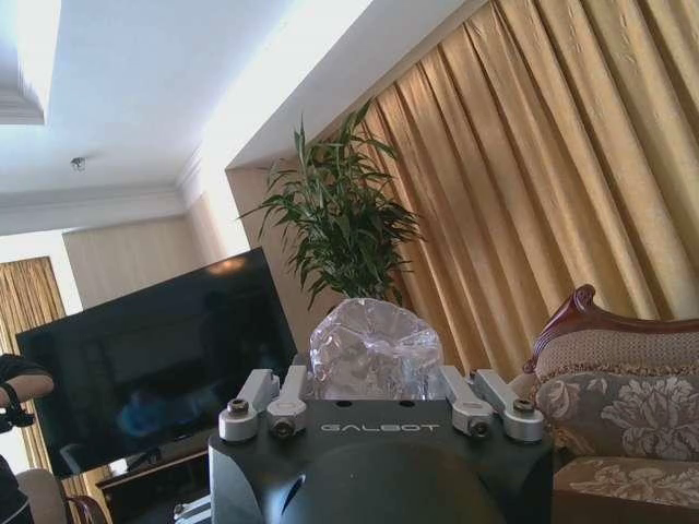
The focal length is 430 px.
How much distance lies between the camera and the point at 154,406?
8.067 feet

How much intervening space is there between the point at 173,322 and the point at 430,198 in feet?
5.71

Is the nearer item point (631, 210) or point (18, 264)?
point (631, 210)

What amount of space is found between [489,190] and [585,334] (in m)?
1.05

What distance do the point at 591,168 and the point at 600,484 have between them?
4.591 feet

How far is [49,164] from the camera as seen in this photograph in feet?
8.60

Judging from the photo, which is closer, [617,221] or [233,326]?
[617,221]

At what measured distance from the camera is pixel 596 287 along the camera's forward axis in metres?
2.06

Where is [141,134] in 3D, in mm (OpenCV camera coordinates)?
(-1290, -827, 2689)

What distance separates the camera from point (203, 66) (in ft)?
7.39

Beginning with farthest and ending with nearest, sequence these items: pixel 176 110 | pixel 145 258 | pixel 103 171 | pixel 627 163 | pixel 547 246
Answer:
pixel 145 258
pixel 103 171
pixel 176 110
pixel 547 246
pixel 627 163

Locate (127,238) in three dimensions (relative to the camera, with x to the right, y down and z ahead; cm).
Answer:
(-175.3, -21.4, 342.1)

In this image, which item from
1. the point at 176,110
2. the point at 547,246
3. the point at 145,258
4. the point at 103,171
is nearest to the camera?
the point at 547,246

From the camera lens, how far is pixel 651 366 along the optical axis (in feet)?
4.40

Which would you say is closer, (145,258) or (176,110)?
(176,110)

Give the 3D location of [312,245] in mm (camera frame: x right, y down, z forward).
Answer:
(-173, -108, 2312)

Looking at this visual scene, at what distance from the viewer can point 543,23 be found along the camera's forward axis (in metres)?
2.02

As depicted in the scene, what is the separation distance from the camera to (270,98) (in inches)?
93.78

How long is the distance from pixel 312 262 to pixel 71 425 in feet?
5.24

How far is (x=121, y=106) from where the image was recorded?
2335 millimetres

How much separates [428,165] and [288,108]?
2.987 feet

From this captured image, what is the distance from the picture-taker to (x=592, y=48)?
1.89 meters

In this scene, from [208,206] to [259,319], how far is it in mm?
1140
